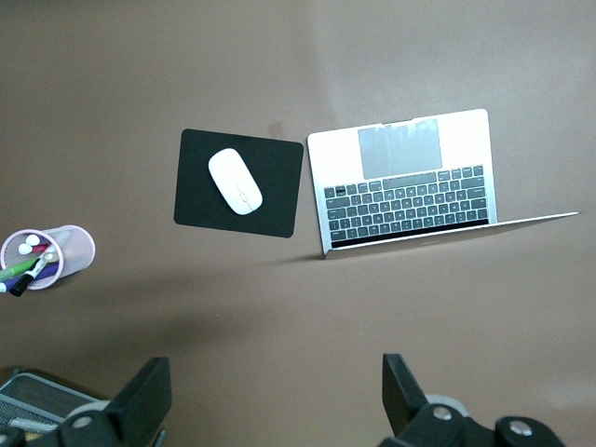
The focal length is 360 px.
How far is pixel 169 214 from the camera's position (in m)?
0.618

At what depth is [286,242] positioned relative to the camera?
2.047 ft

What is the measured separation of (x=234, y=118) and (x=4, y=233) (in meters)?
0.446

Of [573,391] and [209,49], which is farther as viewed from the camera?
[573,391]

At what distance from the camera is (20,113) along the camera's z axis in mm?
598

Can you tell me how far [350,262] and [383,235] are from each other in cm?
7.3

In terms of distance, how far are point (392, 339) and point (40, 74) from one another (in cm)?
75.0

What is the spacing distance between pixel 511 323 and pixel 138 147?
72.1 cm

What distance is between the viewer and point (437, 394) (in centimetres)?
65.3

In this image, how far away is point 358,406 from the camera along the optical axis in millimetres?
656

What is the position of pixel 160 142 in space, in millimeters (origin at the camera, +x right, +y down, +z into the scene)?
(-236, -144, 605)

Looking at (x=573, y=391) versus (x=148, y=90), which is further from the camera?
(x=573, y=391)

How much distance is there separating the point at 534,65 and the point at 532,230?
27.6 centimetres

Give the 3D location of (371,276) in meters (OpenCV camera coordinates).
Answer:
(0.122, 0.085, 0.631)

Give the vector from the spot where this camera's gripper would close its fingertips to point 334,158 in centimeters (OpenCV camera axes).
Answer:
(6.7, -17.7, 43.9)

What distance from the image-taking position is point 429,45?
0.590 meters

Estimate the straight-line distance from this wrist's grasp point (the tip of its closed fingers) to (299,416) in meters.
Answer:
0.570

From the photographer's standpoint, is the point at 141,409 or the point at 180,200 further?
the point at 180,200

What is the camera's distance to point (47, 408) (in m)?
0.595

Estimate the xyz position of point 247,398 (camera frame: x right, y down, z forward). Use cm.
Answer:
(-9.8, 31.1, 65.3)

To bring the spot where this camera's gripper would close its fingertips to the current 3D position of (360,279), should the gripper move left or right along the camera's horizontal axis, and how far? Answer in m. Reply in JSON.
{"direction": "right", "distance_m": 0.115}

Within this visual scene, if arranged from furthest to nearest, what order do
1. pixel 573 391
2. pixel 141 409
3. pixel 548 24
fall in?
pixel 573 391 → pixel 548 24 → pixel 141 409

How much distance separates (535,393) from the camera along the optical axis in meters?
0.654

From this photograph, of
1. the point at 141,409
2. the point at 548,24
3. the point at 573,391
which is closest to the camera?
the point at 141,409

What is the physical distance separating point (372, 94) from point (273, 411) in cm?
58.5

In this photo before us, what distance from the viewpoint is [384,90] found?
0.597m

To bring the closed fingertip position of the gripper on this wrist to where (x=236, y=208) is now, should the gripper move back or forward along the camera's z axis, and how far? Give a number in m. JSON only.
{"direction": "forward", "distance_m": 0.436}
